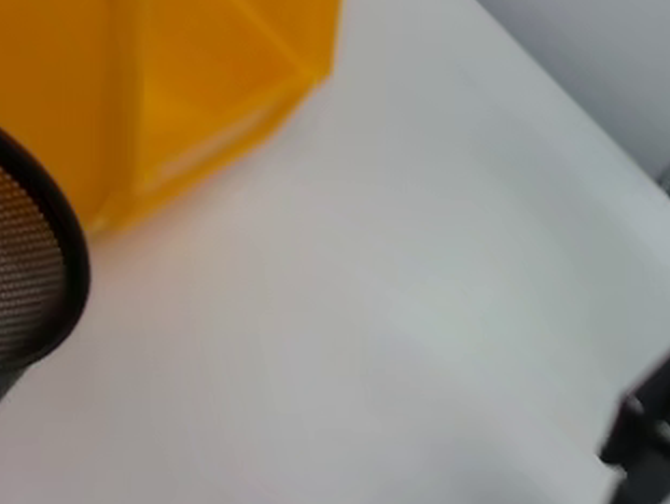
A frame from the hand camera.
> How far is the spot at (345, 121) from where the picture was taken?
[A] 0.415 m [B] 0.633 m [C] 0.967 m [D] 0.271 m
B
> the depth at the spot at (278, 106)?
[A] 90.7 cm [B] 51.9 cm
B
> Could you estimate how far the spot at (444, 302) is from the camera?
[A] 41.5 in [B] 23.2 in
B
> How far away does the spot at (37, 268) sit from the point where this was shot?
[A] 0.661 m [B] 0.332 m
B
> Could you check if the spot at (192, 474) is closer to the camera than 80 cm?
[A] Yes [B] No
A
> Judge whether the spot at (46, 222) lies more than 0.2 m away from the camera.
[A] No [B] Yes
B
